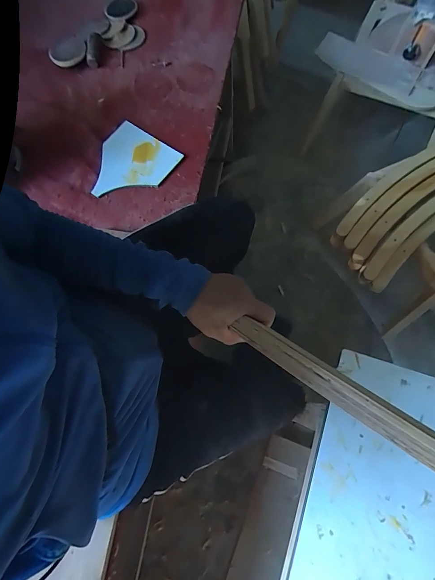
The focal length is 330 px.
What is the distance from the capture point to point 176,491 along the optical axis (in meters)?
1.164

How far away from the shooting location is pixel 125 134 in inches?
30.57

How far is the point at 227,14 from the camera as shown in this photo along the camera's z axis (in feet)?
2.889

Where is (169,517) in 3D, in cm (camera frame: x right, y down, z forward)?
(-16.7, 79.4, 113.3)

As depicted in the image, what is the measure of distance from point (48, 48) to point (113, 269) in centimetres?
80.3

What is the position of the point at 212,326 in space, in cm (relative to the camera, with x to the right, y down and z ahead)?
(-0.6, 4.6, 41.3)

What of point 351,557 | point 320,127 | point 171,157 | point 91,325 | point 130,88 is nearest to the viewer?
point 91,325

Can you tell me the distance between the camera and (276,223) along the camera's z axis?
1.441 metres

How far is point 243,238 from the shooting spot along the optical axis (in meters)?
0.647

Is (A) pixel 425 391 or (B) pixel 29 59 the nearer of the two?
(A) pixel 425 391

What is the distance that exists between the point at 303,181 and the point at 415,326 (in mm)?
760

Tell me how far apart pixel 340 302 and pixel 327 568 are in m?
1.037

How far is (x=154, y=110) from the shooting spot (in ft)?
2.644

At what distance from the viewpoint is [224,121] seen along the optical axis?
4.029 ft

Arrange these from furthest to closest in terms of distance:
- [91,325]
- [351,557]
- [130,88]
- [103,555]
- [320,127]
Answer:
[320,127] > [130,88] > [103,555] > [351,557] > [91,325]

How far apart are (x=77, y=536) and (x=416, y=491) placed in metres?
0.453

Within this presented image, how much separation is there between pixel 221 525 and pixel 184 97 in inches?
52.35

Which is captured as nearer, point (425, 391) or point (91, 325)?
point (91, 325)

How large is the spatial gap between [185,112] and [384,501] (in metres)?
0.871

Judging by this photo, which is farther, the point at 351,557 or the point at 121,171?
the point at 121,171

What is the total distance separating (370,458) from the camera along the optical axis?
0.486 m

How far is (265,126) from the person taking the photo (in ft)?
5.750

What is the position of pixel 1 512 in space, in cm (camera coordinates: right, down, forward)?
(-13.5, 13.8, 20.2)
